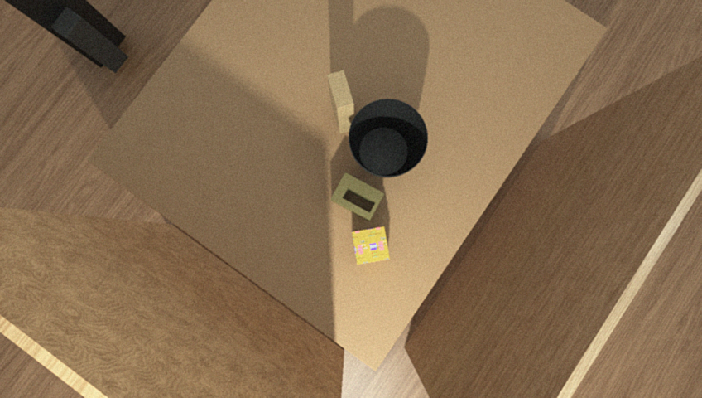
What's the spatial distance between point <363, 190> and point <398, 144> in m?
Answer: 0.17 m
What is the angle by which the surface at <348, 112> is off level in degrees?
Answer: 90°
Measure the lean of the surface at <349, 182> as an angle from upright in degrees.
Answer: 90°
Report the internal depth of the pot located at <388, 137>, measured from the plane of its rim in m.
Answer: 0.15 m
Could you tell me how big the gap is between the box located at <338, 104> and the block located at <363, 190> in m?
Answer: 0.12 m
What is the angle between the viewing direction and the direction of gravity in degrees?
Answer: 6°
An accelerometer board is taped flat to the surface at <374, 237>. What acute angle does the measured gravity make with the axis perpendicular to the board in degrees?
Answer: 0°
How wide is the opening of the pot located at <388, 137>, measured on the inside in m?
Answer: 0.18 m
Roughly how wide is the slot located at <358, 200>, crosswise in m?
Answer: 0.03 m
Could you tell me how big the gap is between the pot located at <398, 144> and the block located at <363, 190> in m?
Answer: 0.03 m
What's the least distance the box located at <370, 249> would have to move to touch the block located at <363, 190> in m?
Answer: 0.02 m
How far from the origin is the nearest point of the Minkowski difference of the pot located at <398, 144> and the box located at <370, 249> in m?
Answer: 0.12 m
